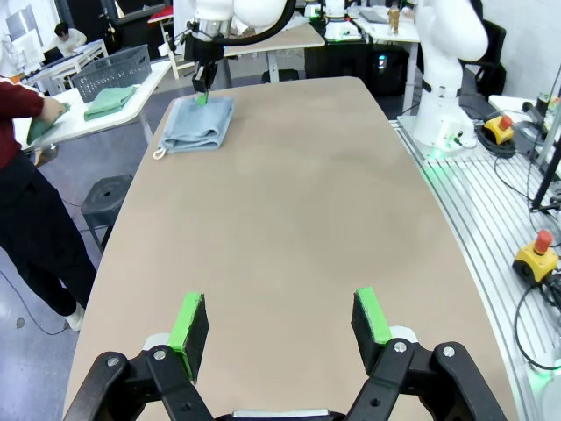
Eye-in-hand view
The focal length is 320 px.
How far does the camera sit from the point at (382, 208)? Give it in cm. No need to be exact. 52 cm
Tell me the distance between the camera and the basket @ (110, 72). Give it in cm. No need to be exact. 104 cm
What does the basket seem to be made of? The basket seems to be made of plastic.
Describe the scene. A robot gripper with green-tipped fingers points over a large tabletop in a busy workspace, with a folded cloth at the far end beneath another gripper. White robot arms and emergency stop buttons are on the right. On the left, a person stands at a white table with a basket and cloth on it.
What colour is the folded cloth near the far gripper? Light greyish blue
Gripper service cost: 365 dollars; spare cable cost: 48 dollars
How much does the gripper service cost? The gripper service costs 365 dollars.
